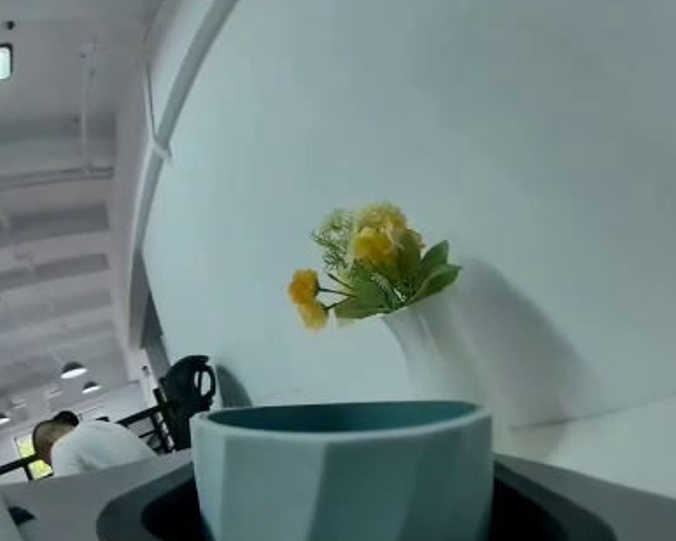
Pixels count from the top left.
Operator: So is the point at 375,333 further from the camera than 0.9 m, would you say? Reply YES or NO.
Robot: NO.
